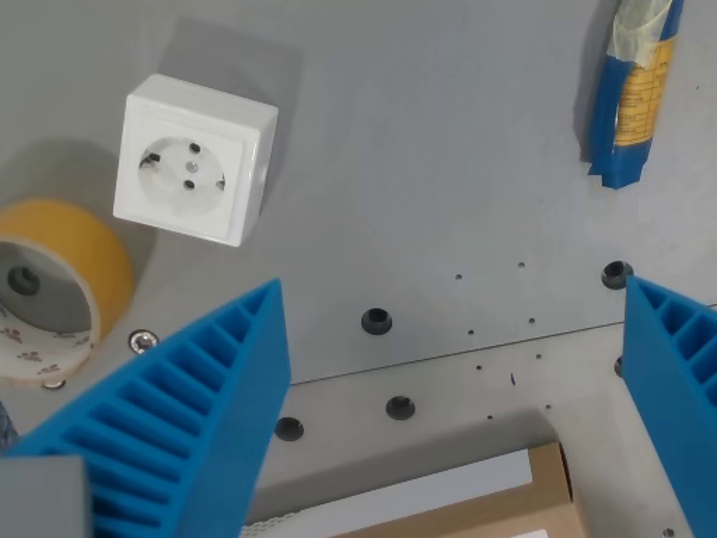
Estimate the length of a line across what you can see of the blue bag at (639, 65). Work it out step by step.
Physical span ≈ 3.1 cm
Edge pixels: (604, 58), (667, 72)
Apparent span = √((667 - 604)² + (72 - 58)²) = 65 px
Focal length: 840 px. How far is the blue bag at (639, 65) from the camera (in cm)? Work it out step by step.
Depth = focal length × physical span / apparent span = 840 × 3.1 / 65 = 40.1 cm
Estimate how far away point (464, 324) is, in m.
0.495
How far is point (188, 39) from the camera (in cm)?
42.2
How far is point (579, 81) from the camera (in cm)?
43.5
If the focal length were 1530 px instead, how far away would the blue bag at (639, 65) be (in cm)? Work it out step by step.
Depth = focal length × physical span / apparent span = 1530 × 3.1 / 65 = 73.0 cm
